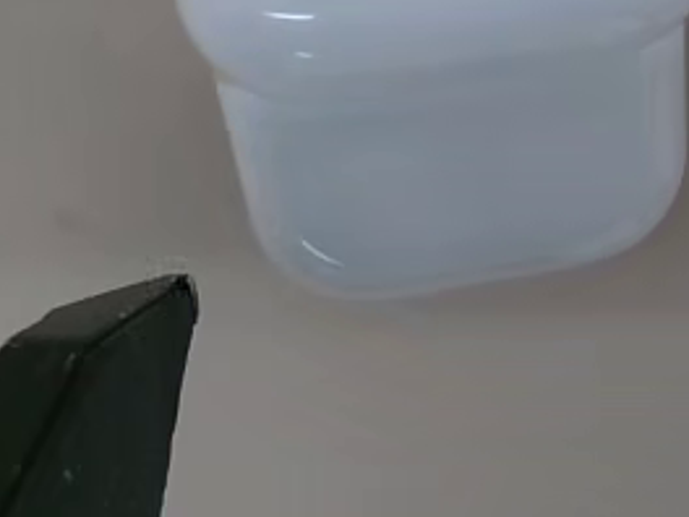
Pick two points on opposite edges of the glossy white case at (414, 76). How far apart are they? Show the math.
Real span ≈ 4.7 cm
Opposite edges: (219, 105), (684, 36)
Span in the image = sqrt((684 - 219)^2 + (105 - 36)^2) = 470 px
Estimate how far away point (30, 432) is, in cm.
6.8
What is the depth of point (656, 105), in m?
0.106
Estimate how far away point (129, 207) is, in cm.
12.1
